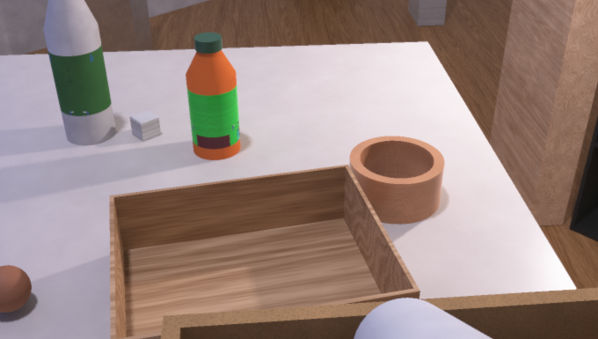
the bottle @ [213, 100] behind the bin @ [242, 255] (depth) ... 11.6 cm
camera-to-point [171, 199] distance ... 63.9 cm
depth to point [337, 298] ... 59.7 cm
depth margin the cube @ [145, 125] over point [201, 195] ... 19.0 cm
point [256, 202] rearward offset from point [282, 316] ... 25.0 cm
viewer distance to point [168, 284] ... 61.4 cm
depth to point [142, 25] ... 256.1 cm
